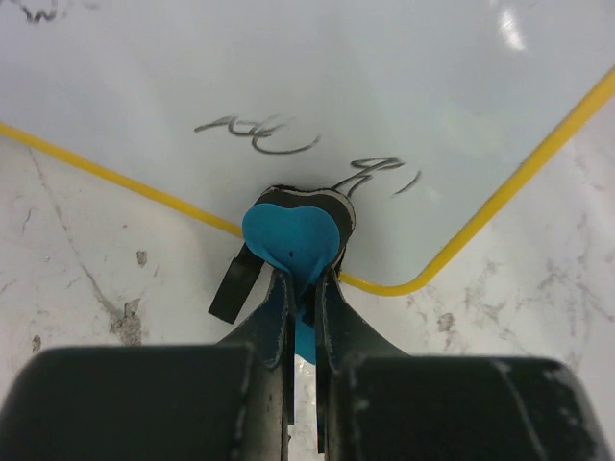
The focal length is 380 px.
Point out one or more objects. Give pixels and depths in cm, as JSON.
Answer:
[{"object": "blue heart-shaped eraser", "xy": [293, 235], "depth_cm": 13.0}]

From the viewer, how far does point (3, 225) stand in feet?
0.56

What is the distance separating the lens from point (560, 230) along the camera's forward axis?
10.32 inches

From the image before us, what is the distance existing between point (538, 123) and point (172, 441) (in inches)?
5.57

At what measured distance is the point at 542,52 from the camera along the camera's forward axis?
0.12m

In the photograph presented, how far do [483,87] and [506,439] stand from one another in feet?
0.40

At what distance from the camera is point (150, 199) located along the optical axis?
185 mm

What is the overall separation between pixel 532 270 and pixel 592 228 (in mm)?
68

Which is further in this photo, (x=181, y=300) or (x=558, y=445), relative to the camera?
(x=181, y=300)

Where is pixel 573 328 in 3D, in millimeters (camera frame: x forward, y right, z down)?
(249, 174, 65)

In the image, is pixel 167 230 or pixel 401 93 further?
pixel 167 230

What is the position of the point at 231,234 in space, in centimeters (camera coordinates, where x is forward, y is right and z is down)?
(19.8, -4.3, 0.2)

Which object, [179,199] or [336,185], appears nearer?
[336,185]

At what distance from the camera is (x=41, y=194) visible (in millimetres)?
177

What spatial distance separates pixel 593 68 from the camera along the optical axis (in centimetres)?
11.6

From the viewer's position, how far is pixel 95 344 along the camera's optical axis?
0.562ft

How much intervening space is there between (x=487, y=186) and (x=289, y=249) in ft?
0.26

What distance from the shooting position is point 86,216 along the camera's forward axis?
180 mm
